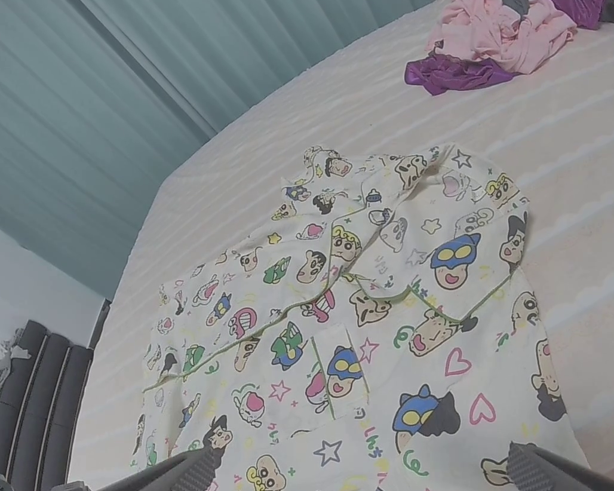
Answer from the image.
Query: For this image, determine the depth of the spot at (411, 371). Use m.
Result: Approximately 0.224 m.
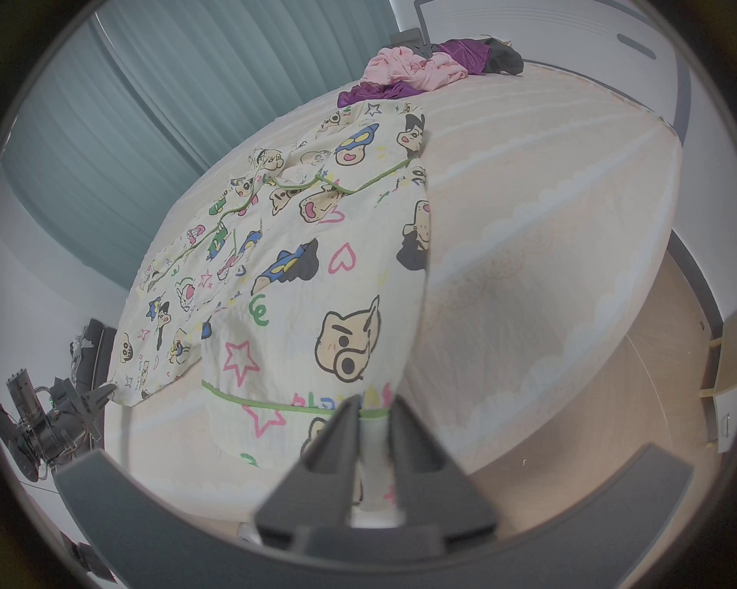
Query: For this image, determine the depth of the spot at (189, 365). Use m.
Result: Approximately 0.138 m.
